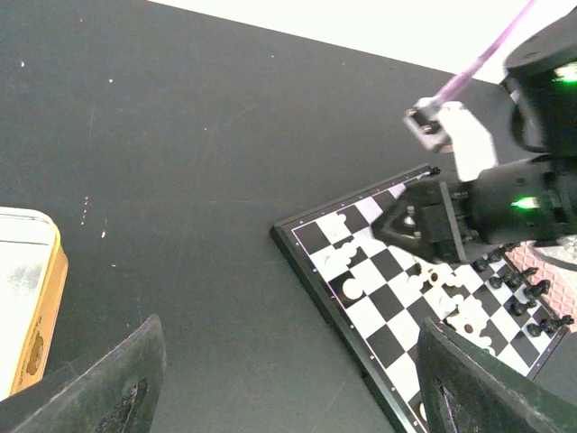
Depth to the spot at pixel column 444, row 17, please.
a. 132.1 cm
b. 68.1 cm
b
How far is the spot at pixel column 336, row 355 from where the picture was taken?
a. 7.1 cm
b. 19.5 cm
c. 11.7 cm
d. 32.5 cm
d
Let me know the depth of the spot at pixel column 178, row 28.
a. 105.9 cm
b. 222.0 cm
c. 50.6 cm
c
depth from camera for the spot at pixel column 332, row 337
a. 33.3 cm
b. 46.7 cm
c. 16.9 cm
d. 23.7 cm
a
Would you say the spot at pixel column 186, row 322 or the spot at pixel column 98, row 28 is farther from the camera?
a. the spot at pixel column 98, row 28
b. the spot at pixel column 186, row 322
a
